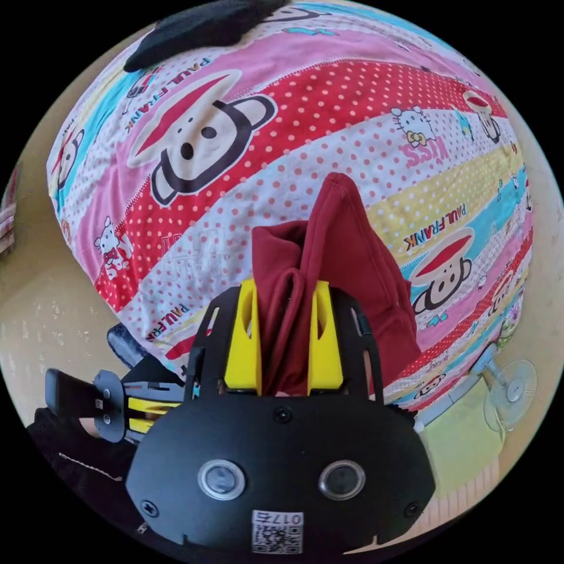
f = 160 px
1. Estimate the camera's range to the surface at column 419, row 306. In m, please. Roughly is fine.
0.26 meters
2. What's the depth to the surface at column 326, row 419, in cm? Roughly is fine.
4 centimeters
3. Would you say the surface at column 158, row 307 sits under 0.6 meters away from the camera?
yes
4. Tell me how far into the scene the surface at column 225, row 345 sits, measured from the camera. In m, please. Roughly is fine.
0.07 meters
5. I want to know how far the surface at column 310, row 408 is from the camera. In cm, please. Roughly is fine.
5 centimeters
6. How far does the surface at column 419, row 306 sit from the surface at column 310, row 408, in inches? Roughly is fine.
14 inches
